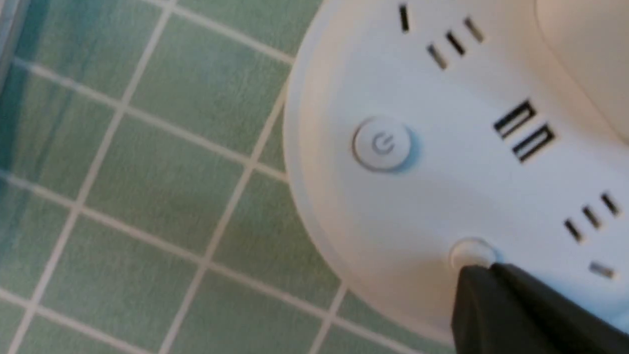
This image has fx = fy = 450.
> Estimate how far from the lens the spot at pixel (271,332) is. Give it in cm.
15.8 centimeters
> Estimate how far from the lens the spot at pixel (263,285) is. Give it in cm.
15.8 centimeters
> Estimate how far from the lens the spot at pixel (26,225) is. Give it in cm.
15.6 centimeters
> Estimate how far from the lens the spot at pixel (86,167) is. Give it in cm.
15.6 centimeters
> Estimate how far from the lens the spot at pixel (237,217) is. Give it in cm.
15.7 centimeters
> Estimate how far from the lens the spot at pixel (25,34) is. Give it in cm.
15.5 centimeters
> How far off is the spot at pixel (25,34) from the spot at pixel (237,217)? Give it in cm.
9.5 centimeters
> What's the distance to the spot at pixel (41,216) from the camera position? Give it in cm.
15.6 centimeters
